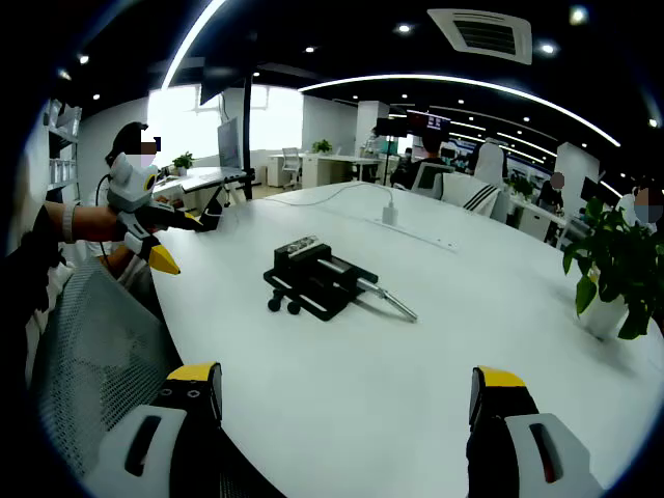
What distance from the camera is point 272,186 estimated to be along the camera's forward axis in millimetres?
4756

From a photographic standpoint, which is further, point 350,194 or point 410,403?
point 350,194

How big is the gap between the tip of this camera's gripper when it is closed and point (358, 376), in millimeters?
110

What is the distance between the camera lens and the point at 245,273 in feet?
1.217

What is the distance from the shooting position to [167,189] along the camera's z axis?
151.2 centimetres

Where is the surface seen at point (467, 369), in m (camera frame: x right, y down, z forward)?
(0.155, 0.132, 0.217)

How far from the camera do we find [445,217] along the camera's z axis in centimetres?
77.4

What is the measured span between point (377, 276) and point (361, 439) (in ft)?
0.869

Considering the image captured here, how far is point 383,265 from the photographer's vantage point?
0.427 metres

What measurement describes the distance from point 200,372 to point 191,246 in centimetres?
48.3

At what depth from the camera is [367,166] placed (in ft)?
13.964

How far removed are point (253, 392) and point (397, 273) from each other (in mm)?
315

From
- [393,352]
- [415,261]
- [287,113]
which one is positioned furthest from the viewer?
[287,113]

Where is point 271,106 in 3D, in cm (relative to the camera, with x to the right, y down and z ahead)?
(-164.5, -365.8, 398.3)

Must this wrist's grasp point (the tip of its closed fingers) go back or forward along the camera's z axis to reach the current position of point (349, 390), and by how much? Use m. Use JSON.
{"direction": "forward", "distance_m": 0.074}

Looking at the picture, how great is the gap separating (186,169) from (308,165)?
2330 millimetres

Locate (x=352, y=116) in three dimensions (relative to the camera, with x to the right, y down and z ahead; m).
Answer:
(0.317, -4.472, 5.645)

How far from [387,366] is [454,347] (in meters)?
0.101

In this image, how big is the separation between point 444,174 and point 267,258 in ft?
3.561

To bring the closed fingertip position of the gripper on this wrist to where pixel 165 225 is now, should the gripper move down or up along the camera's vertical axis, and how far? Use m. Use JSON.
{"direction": "up", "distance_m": 0.126}

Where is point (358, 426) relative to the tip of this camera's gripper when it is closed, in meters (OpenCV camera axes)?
(0.012, 0.091, 0.038)

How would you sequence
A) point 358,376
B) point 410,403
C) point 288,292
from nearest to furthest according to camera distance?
point 410,403 < point 358,376 < point 288,292

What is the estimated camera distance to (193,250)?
43.0 cm

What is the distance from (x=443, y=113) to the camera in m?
4.648

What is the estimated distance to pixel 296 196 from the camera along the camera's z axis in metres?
0.866

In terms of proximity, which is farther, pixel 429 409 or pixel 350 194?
pixel 350 194

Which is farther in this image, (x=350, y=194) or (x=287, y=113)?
(x=287, y=113)
